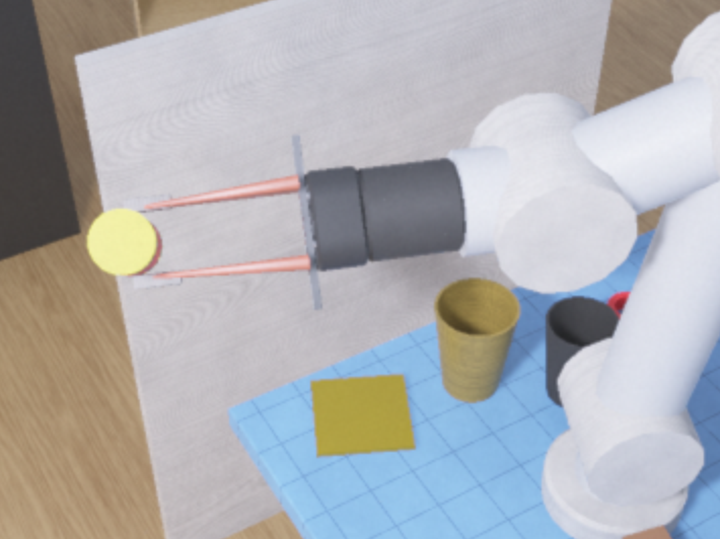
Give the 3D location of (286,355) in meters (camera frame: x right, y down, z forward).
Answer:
(-0.099, 0.117, 1.669)

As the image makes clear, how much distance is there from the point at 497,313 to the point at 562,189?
1.349ft

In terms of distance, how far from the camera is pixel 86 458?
1965mm

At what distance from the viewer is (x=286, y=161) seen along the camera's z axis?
145.4 centimetres

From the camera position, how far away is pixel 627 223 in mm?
861

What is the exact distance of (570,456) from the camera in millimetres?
1147

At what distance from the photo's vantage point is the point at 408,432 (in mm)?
1206

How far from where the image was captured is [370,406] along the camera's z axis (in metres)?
1.232

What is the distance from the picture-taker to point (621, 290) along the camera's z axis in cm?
136.4

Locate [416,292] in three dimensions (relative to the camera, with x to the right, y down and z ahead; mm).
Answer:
(81, 33, 1732)

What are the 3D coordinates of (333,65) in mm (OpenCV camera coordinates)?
(-30, -232, 1402)

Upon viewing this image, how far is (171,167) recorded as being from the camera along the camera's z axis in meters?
1.370

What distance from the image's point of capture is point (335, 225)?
0.861 m
